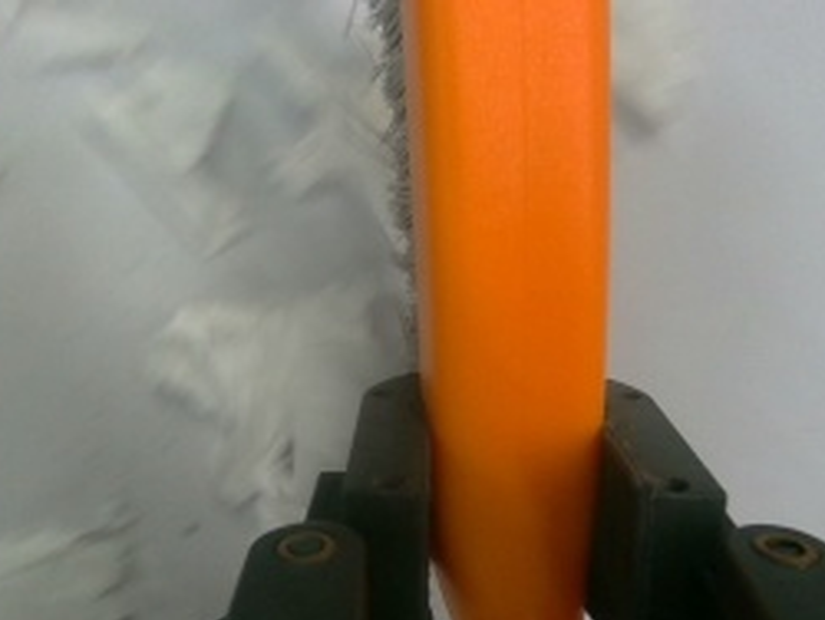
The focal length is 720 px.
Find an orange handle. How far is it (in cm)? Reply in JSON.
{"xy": [506, 367], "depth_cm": 8.6}
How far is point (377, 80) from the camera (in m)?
0.181
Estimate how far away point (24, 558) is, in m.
0.164
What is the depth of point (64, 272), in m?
0.172
